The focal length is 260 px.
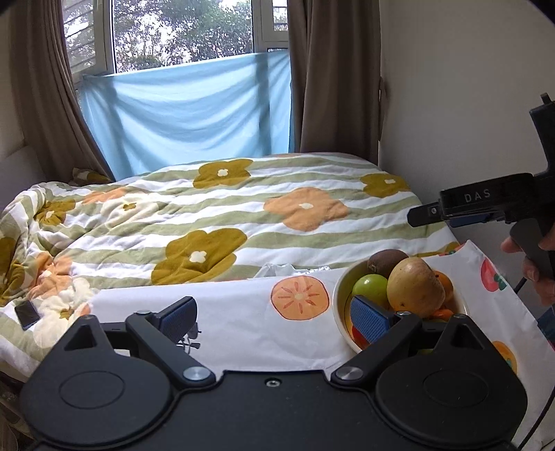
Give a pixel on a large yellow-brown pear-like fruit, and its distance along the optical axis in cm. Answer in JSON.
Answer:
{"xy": [415, 291], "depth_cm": 25.0}

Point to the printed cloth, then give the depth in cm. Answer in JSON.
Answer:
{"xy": [243, 312], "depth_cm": 35.2}

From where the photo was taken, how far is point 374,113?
1295 millimetres

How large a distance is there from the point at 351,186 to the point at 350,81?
0.729 m

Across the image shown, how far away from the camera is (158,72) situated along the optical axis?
1.176m

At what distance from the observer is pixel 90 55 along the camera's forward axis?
0.974 meters

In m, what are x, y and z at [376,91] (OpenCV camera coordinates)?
(0.585, -0.847, 1.210)

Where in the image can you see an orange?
[446, 286]

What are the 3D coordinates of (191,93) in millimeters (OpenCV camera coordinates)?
(-487, -870, 1304)

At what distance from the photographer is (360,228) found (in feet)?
2.678

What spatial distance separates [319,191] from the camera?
1.011 meters

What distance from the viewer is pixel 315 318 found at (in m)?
0.337

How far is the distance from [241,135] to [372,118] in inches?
31.67

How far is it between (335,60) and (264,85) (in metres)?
0.456

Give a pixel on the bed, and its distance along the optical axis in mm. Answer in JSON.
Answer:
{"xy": [243, 215], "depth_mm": 885}

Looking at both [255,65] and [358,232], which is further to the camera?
[255,65]

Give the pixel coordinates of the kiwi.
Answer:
(387, 262)

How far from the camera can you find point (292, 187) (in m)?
1.039

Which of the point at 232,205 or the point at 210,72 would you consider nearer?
the point at 232,205

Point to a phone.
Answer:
(27, 314)

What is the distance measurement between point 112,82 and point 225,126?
31.65 inches

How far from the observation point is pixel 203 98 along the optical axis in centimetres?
133.4

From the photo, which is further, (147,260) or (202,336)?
(147,260)
